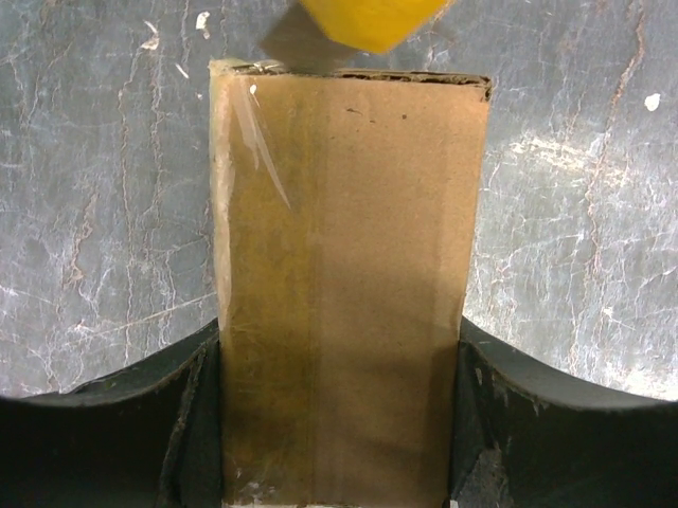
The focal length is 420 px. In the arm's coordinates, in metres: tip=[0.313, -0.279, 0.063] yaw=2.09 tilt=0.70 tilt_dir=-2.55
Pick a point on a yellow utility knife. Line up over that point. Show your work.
Yellow utility knife: pixel (331, 23)
Where the gripper would land: (339, 309)
Error right in the picture: about 0.004 m
Error up in the picture: about 0.071 m
Picture right, in the arm's axes = (cos(yaw), sin(yaw)) = (cos(2.09), sin(2.09)) = (-0.496, 0.868)
Picture up, in the arm's axes = (-sin(yaw), cos(yaw)) = (-0.868, -0.496)
Move = error right * picture right + error up * picture up = 0.004 * (-0.496, 0.868) + 0.071 * (-0.868, -0.496) = (-0.064, -0.032) m
Goal = tip + move = (0.313, -0.279) + (-0.064, -0.032) = (0.249, -0.311) m
Distance to move = sqrt((-0.064)^2 + (-0.032)^2) = 0.072 m
Lined up already (within 0.02 m)? 0.072 >= 0.02, so no
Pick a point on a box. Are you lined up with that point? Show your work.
Box: pixel (346, 171)
Where the gripper would land: (339, 309)
Error right in the picture: about 0.006 m
Error up in the picture: about 0.047 m
Picture right, in the arm's axes = (cos(yaw), sin(yaw)) = (cos(2.09), sin(2.09)) = (-0.496, 0.868)
Picture up, in the arm's axes = (-sin(yaw), cos(yaw)) = (-0.868, -0.496)
Move = error right * picture right + error up * picture up = 0.006 * (-0.496, 0.868) + 0.047 * (-0.868, -0.496) = (-0.044, -0.018) m
Goal = tip + move = (0.313, -0.279) + (-0.044, -0.018) = (0.269, -0.297) m
Distance to move = sqrt((-0.044)^2 + (-0.018)^2) = 0.048 m
Lined up (within 0.02 m)? 0.048 >= 0.02, so no
